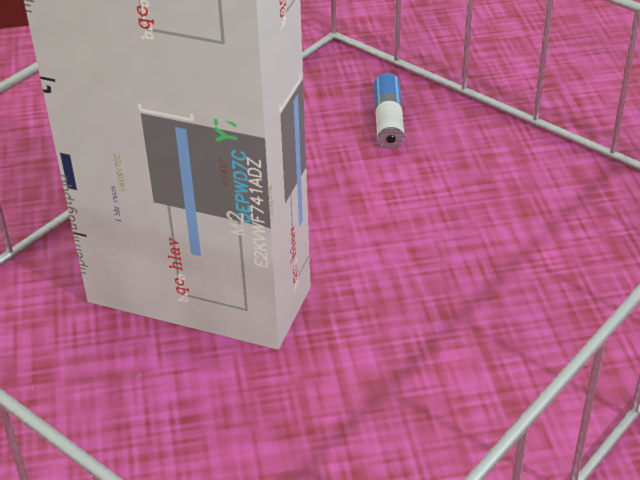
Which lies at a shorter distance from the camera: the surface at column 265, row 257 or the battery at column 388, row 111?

surface at column 265, row 257

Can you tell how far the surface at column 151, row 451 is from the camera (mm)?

487

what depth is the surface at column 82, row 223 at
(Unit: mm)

516

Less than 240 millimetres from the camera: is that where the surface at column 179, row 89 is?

No.

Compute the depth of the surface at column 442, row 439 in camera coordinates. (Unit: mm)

488

